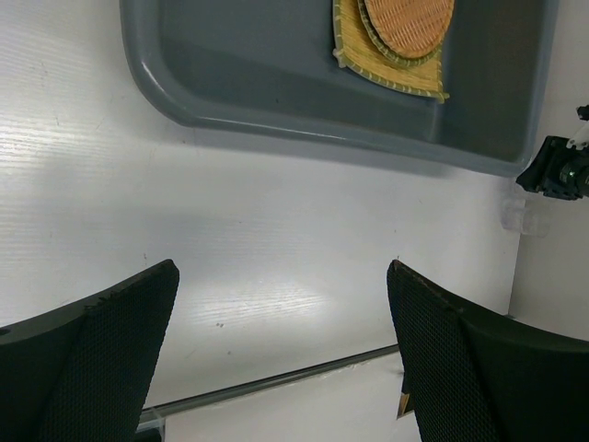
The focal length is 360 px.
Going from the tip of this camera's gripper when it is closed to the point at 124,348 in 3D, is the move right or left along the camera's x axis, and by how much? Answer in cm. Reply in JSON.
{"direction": "left", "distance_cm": 4.2}

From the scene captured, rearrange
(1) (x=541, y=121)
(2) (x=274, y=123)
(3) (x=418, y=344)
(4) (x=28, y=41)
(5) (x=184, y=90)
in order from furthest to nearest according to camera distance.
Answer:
1. (1) (x=541, y=121)
2. (4) (x=28, y=41)
3. (2) (x=274, y=123)
4. (5) (x=184, y=90)
5. (3) (x=418, y=344)

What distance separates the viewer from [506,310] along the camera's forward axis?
0.824 metres

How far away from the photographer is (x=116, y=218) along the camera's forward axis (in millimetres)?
349

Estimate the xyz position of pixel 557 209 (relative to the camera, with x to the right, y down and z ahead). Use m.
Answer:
(0.562, -0.032, 0.765)

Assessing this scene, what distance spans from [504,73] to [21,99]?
1.868ft

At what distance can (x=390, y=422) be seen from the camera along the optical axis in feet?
2.063

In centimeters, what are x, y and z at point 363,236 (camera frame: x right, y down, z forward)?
(10.3, 1.7, 53.6)

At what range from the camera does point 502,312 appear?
813mm

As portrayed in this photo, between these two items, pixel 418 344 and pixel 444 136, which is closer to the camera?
pixel 418 344

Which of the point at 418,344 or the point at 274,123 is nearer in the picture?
the point at 418,344

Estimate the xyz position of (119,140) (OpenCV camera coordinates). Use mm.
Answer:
(-166, -80, 341)

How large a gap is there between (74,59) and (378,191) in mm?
403

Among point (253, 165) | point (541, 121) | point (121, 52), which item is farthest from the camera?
point (541, 121)

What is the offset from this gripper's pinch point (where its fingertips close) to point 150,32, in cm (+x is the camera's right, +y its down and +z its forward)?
(-8.0, -13.2, 6.6)

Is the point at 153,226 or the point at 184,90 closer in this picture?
the point at 184,90

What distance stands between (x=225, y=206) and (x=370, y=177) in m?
0.227

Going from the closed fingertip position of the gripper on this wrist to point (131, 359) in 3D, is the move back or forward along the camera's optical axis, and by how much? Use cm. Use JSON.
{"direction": "back", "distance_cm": 4.3}

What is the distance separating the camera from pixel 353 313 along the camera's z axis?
0.546 meters

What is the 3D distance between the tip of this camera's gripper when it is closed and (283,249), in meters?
0.312

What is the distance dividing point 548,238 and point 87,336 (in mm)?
919

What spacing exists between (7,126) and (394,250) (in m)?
0.501

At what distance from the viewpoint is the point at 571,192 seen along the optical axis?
1.952 ft

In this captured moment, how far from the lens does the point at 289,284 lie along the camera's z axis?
473 millimetres

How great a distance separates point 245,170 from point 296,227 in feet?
0.337

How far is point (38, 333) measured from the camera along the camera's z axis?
7.4 centimetres

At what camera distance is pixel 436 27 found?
1.649ft
